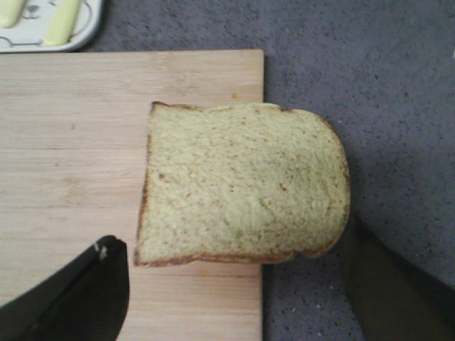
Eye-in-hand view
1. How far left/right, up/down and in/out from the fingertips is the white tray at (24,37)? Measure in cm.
18.8 centimetres to the left, 6.5 centimetres up, 24.2 centimetres forward
